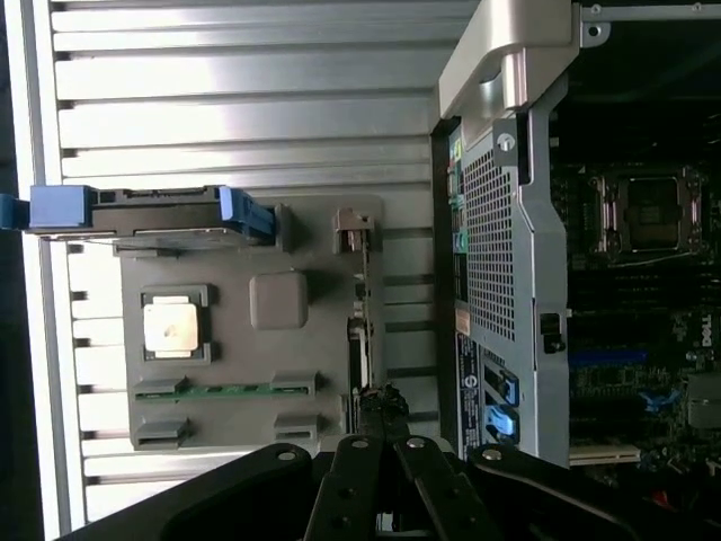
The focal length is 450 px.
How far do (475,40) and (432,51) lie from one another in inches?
6.06

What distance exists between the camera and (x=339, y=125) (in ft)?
1.228

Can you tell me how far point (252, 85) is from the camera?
37.1 cm

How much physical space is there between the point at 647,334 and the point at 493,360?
0.145 metres

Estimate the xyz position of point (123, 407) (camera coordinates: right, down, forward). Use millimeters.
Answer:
(-203, 113, 377)

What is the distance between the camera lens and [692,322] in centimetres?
37.0

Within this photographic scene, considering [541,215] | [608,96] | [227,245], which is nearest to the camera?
[541,215]

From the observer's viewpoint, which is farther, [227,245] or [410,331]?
[410,331]

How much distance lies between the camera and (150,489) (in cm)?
38.2

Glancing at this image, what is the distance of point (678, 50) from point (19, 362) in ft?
1.760

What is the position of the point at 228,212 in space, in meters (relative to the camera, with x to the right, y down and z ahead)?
(-0.063, -0.030, 0.212)

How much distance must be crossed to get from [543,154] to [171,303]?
0.289 m

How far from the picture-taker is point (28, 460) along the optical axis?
0.381 metres

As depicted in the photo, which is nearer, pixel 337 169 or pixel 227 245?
pixel 227 245

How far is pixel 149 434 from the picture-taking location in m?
0.348

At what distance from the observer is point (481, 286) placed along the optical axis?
295 millimetres

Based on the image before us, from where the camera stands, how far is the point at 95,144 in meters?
0.370

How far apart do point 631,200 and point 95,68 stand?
0.460 m

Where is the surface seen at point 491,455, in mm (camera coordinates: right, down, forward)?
(31, 42, 103)

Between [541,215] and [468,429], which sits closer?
[541,215]

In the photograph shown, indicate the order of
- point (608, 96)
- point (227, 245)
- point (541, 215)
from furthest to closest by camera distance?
point (608, 96) → point (227, 245) → point (541, 215)

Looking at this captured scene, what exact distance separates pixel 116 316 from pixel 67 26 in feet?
0.808

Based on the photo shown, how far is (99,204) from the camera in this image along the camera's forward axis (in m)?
0.218
